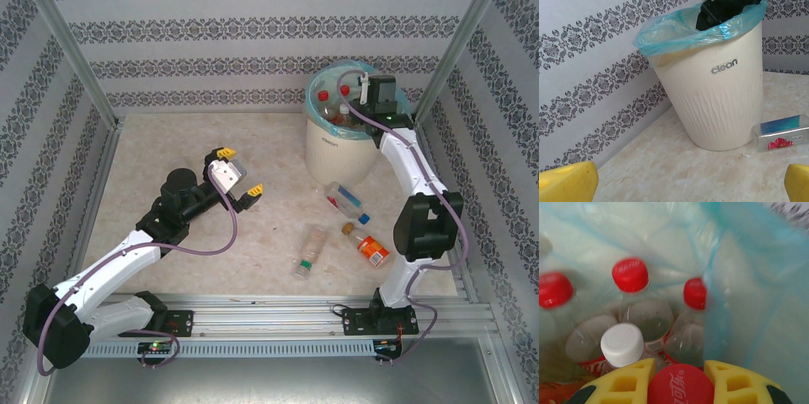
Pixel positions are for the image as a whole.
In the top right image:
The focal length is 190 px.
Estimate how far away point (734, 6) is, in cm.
32.9
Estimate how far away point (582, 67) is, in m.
0.496
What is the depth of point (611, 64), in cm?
54.8
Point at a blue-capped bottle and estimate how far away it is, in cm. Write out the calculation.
Location: (789, 131)
Edge pixels: (791, 116), (797, 145)
Size in the image = √((797 − 791)² + (145 − 116)²) = 30 px
True size ≈ 6.2 cm
Distance from the camera = focal length × true size / size in the image = 190 × 6.2 / 30 = 39.3 cm
